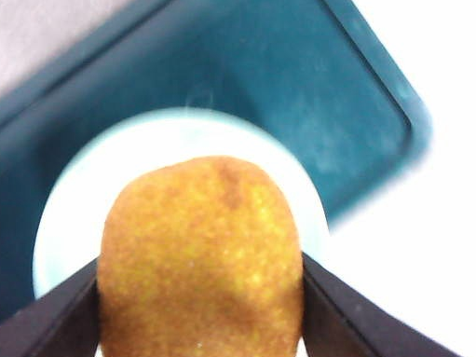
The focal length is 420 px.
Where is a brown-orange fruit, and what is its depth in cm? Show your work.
Position in the image: (199, 269)
Opposite edges: (98, 271), (302, 271)
Apparent span = 302 − 98 = 204 px
Real span ≈ 5.1 cm
Distance from the camera = focal length × real span ÷ apparent span = 420 × 5.1 ÷ 204 = 10.5 cm
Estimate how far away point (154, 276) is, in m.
0.100
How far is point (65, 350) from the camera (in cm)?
9.0
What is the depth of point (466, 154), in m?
0.247
